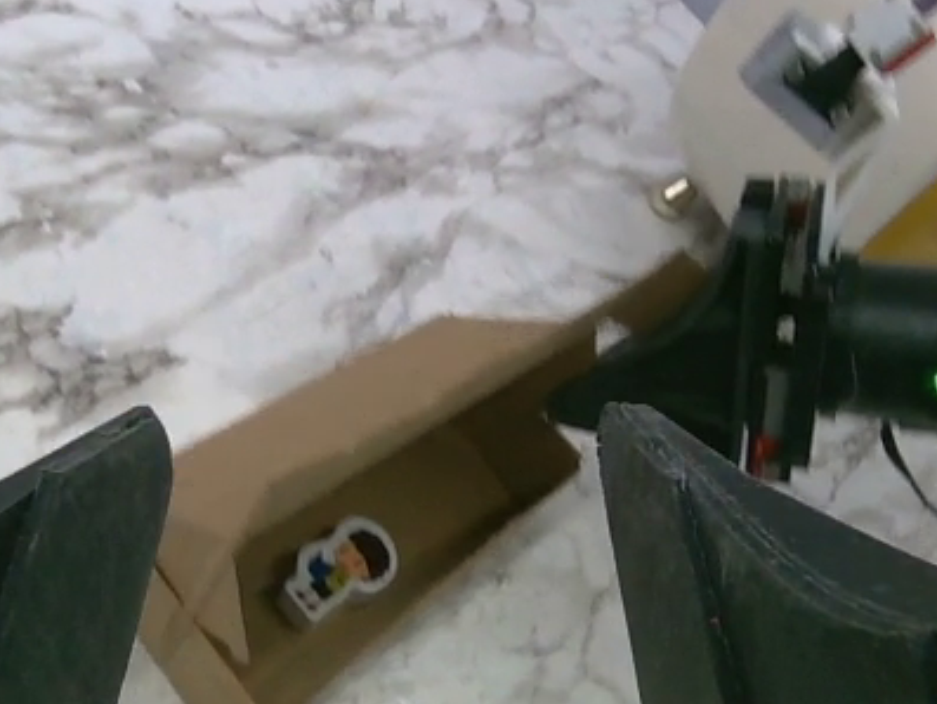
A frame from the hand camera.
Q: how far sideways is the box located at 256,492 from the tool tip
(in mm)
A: Left 45mm.
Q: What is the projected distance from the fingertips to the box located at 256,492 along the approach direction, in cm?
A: 5.7cm.
